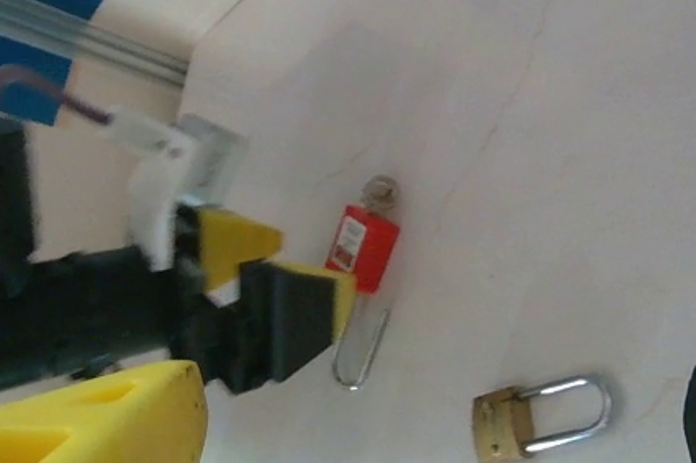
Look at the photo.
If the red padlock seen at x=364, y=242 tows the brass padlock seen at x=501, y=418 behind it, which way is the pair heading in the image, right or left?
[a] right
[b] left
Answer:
[b] left
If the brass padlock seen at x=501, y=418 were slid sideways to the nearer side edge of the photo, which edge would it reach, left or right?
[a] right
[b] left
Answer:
[a] right
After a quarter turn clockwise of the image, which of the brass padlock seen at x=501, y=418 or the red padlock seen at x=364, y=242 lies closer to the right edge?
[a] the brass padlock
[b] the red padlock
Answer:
[b] the red padlock
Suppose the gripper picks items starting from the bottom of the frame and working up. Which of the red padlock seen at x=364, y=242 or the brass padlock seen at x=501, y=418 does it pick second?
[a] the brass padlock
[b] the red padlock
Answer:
[b] the red padlock
